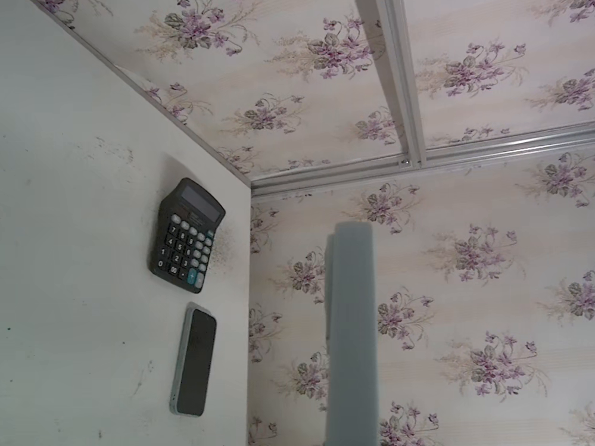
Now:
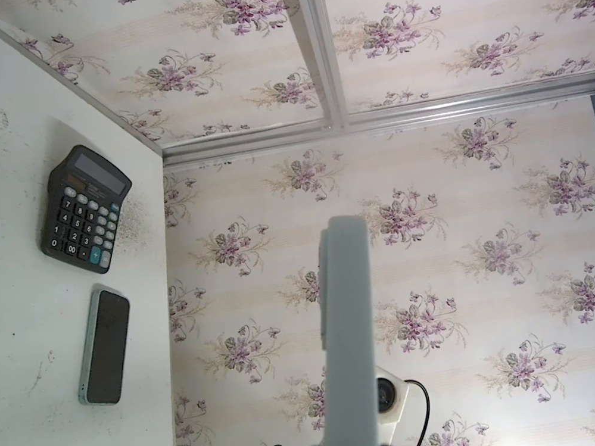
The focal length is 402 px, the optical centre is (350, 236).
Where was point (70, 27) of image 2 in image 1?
[186, 76]
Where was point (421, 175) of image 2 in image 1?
[500, 211]
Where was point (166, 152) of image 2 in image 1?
[254, 184]
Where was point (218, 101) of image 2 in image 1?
[303, 138]
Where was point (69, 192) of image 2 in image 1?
[175, 218]
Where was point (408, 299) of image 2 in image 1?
[484, 339]
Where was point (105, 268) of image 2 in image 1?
[199, 289]
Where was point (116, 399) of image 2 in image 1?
[200, 412]
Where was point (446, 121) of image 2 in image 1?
[528, 157]
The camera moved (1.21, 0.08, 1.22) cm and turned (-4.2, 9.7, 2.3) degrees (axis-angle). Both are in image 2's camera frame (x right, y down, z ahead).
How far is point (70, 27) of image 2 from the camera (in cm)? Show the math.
In image 1: (186, 76)
Lens distortion: small, but non-square pixels can throw off triangulation
Depth: about 54.8 cm
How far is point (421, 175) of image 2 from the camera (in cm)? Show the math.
In image 1: (500, 211)
Lens distortion: small
Without the rotation = (500, 211) rotated by (4.2, -9.7, -2.3) degrees = (426, 179)
Disparity in x = 426 - 421 = 5 px, too small to triangulate
Depth: about 88.0 cm
